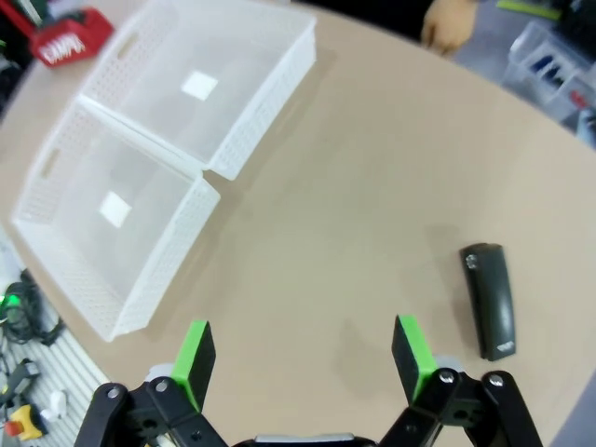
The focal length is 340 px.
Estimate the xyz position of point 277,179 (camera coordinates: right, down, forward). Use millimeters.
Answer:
(-23, -59, 382)

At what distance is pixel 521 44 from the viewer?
1133mm

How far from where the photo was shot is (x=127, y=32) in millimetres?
401

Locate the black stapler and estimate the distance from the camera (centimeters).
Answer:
(491, 298), 27.1 centimeters

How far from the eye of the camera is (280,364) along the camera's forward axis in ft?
1.130

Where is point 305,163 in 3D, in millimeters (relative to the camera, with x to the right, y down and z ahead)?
(8, -76, 378)

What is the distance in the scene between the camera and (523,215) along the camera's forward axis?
0.315 m

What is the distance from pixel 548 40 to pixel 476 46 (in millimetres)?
405

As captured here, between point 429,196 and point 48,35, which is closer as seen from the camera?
point 429,196

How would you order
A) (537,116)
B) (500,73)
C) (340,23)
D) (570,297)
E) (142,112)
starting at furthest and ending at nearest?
1. (500,73)
2. (142,112)
3. (340,23)
4. (537,116)
5. (570,297)

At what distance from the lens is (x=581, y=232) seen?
0.294 m

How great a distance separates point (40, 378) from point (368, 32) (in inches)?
37.29

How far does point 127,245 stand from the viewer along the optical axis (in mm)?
410

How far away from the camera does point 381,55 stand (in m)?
0.383

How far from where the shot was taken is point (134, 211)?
0.416m

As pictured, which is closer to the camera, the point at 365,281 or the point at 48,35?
the point at 365,281

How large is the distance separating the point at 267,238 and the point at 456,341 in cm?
23.2

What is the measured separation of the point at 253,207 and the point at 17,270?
2.365 ft
